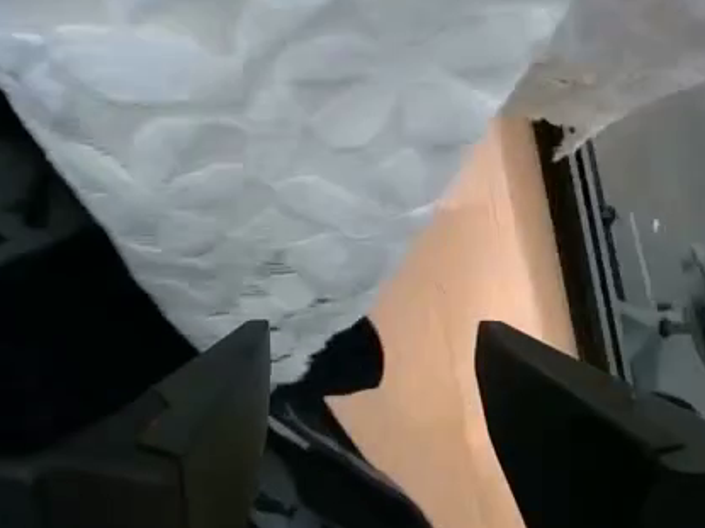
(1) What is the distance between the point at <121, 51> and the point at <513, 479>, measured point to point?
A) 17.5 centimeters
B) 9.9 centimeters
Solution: B
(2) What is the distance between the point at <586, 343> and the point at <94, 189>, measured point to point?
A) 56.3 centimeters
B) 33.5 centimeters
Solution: B
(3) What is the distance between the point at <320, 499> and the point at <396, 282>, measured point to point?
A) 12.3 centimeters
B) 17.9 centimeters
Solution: A
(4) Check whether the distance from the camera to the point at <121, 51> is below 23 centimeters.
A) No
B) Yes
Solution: B
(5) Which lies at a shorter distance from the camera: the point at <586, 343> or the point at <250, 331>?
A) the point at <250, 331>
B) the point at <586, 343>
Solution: A
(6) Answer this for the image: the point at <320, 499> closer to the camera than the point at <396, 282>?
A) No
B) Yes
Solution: B
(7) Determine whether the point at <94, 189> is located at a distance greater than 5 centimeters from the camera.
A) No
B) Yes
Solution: B
